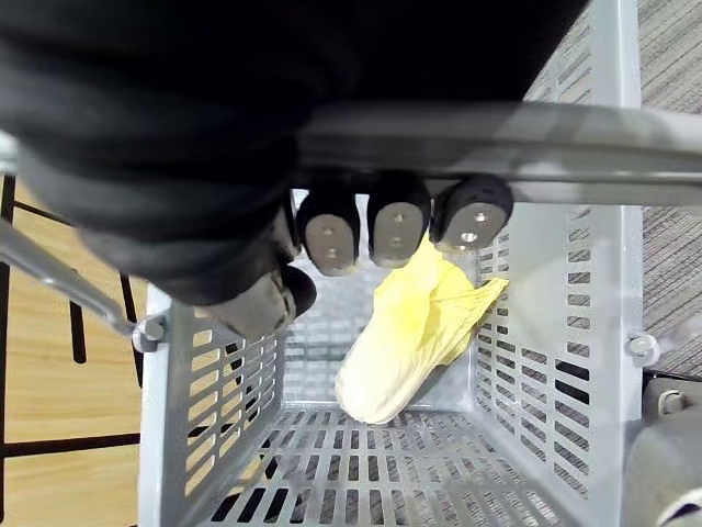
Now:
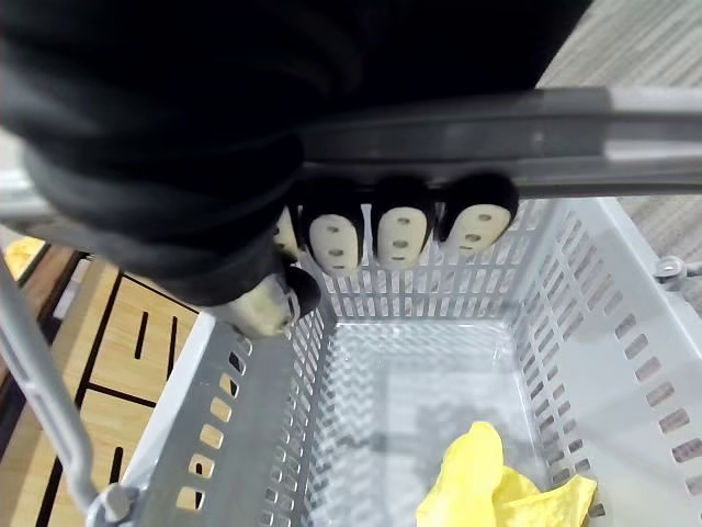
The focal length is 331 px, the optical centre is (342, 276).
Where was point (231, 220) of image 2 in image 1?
on the gripper
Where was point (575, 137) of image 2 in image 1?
moved
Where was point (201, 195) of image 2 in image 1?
on the gripper
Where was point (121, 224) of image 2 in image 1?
on the gripper
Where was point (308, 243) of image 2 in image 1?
on the gripper
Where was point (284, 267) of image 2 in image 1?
on the gripper
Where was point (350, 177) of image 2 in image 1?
on the gripper
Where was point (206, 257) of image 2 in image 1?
on the gripper
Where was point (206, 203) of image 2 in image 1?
on the gripper
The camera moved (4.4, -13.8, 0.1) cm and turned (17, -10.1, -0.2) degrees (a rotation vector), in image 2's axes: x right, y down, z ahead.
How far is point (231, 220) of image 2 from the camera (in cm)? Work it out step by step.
In image 1: it moves with the camera, so can't triangulate
Depth by eye ≈ 5.9 cm
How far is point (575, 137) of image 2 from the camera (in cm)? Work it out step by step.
In image 1: it moved, so can't triangulate
Depth by eye ≈ 7.2 cm
